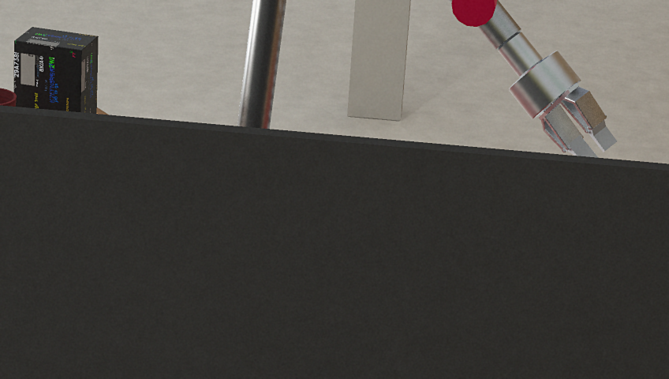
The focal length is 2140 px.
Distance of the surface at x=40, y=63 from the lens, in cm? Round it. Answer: 292 cm
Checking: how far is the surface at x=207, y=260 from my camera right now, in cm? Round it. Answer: 235 cm
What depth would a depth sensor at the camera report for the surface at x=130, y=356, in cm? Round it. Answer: 241 cm
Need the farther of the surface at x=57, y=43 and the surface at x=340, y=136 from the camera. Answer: the surface at x=57, y=43
